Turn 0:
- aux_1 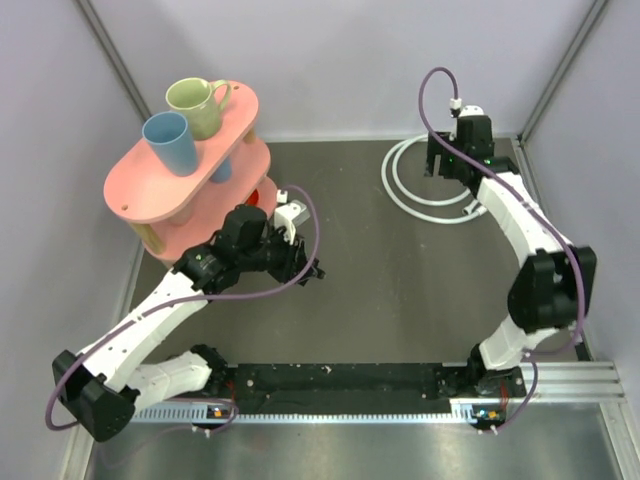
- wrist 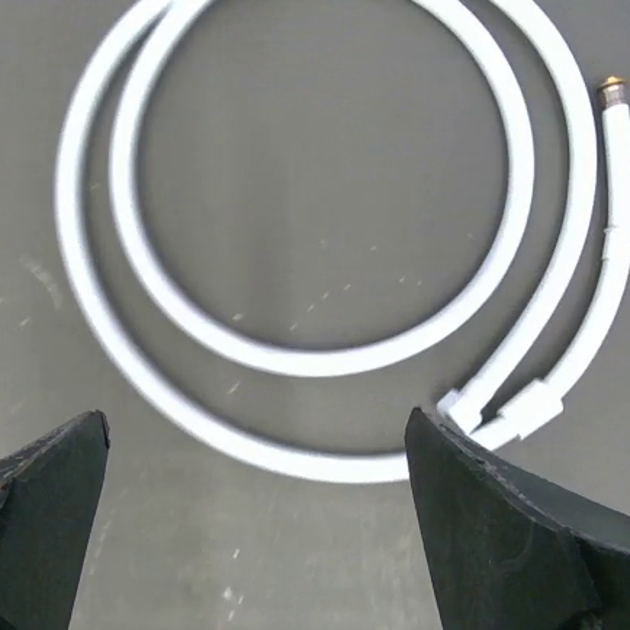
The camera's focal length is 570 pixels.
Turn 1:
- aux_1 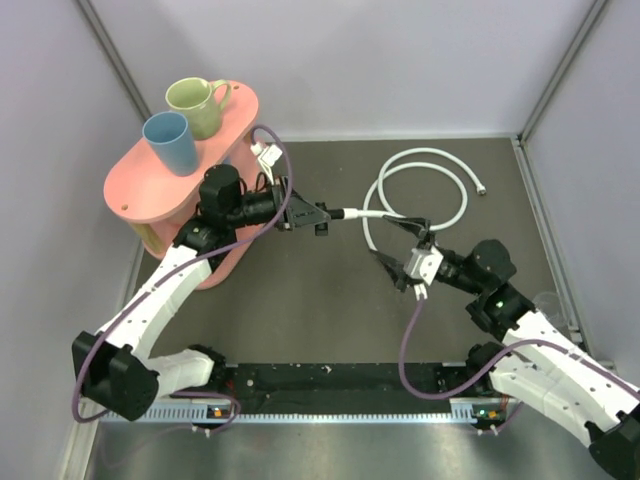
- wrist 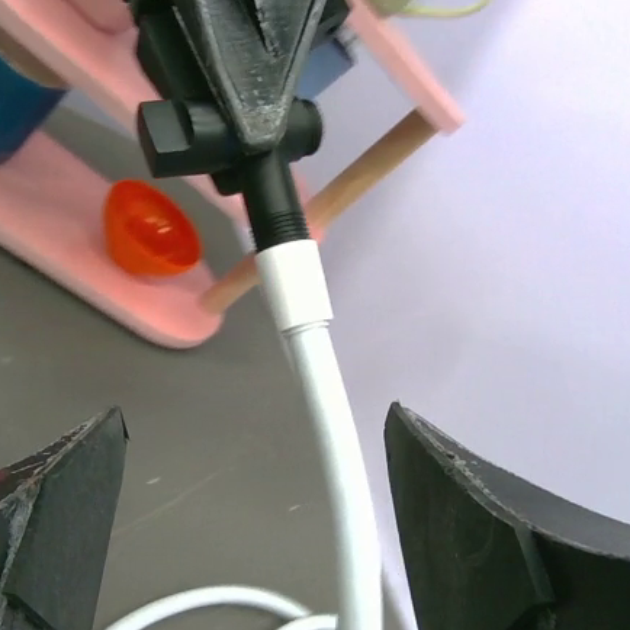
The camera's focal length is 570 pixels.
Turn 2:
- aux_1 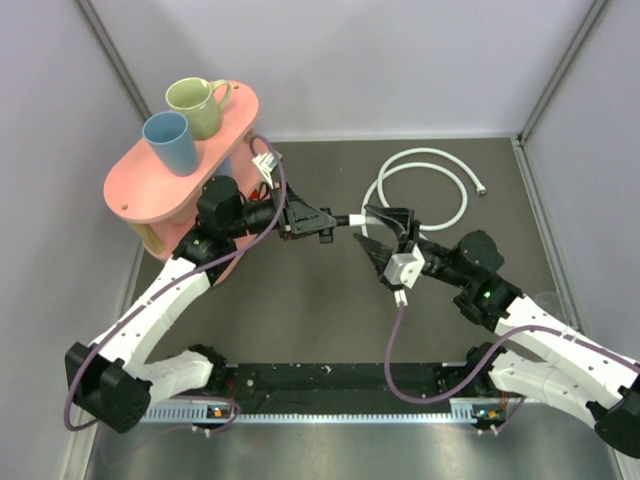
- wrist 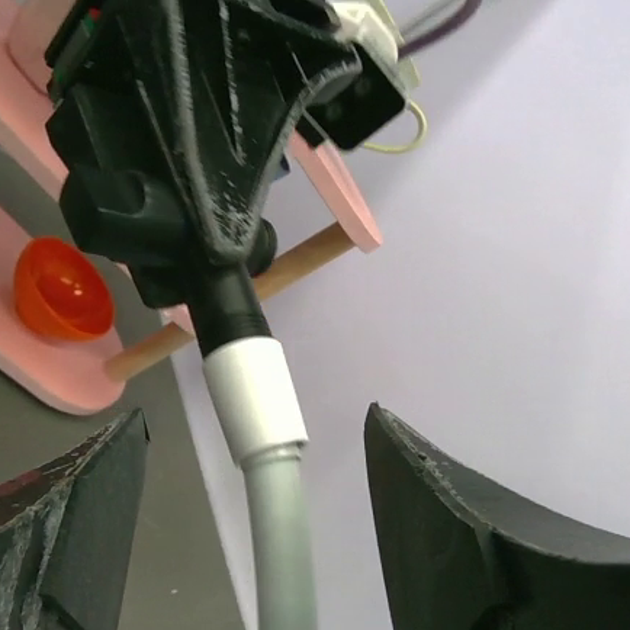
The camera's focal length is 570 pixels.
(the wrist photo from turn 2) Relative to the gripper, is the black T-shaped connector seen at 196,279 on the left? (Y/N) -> Y
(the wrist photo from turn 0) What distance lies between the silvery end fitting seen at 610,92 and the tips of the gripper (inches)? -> 13 inches
